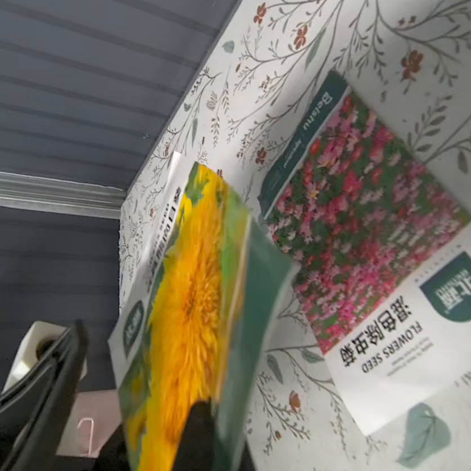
> Ignore everything else; how wide is the mixed-flower packet at (416, 295)? Use a full sentence.
The mixed-flower packet at (416, 295) is approximately 4.4 inches in width.
> How far from the camera would you say the mixed-flower packet at (416, 295) is? Use a full sentence.
From where the picture was taken, the mixed-flower packet at (416, 295) is about 7.2 inches away.
> How long is it, the mixed-flower packet at (416, 295)? Use a full sentence.
Based on the photo, the length of the mixed-flower packet at (416, 295) is estimated at 6.9 inches.
